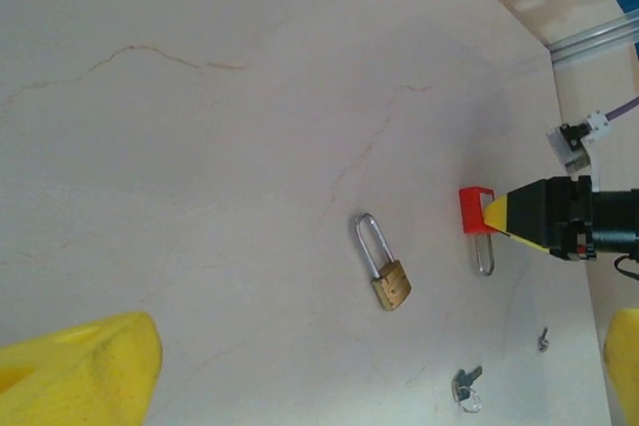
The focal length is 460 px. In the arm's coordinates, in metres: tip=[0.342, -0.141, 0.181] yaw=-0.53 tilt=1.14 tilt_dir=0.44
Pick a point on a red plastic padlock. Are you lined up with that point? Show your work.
Red plastic padlock: pixel (473, 208)
Spot straight below the gripper: (76, 348)
Gap right in the picture ≈ 0.323 m
Gap up in the picture ≈ 0.133 m
Picture right, in the arm's axes = (cos(yaw), sin(yaw)) = (cos(-0.53), sin(-0.53)) = (0.863, -0.506)
Picture up, in the arm's axes = (-sin(yaw), cos(yaw)) = (0.506, 0.863)
Move = gap right × picture right + gap up × picture up = 0.323 × (0.863, -0.506) + 0.133 × (0.506, 0.863) = (0.346, -0.049) m
New position = tip + move = (0.342, -0.141) + (0.346, -0.049) = (0.688, -0.190) m
Length of the move = √(0.346² + (-0.049)²) = 0.349 m
Lined up (within 0.02 m)? 0.349 ≥ 0.02, so no
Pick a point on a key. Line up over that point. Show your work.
Key: pixel (467, 387)
Spot straight below the gripper: (76, 348)
Gap right in the picture ≈ 0.308 m
Gap up in the picture ≈ -0.028 m
Picture right, in the arm's axes = (cos(yaw), sin(yaw)) = (cos(-0.53), sin(-0.53)) = (0.863, -0.506)
Picture up, in the arm's axes = (-sin(yaw), cos(yaw)) = (0.506, 0.863)
Move = gap right × picture right + gap up × picture up = 0.308 × (0.863, -0.506) + (-0.028) × (0.506, 0.863) = (0.252, -0.180) m
New position = tip + move = (0.342, -0.141) + (0.252, -0.180) = (0.594, -0.321) m
Length of the move = √(0.252² + (-0.180)²) = 0.310 m
Already lined up (within 0.02 m)? 0.310 ≥ 0.02, so no
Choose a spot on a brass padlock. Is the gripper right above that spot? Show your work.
Brass padlock: pixel (388, 270)
Spot straight below the gripper: (76, 348)
Gap right in the picture ≈ 0.196 m
Gap up in the picture ≈ 0.057 m
Picture right, in the arm's axes = (cos(yaw), sin(yaw)) = (cos(-0.53), sin(-0.53)) = (0.863, -0.506)
Picture up, in the arm's axes = (-sin(yaw), cos(yaw)) = (0.506, 0.863)
Move = gap right × picture right + gap up × picture up = 0.196 × (0.863, -0.506) + 0.057 × (0.506, 0.863) = (0.198, -0.050) m
New position = tip + move = (0.342, -0.141) + (0.198, -0.050) = (0.540, -0.191) m
Length of the move = √(0.198² + (-0.050)²) = 0.204 m
Lined up (within 0.02 m)? 0.204 ≥ 0.02, so no
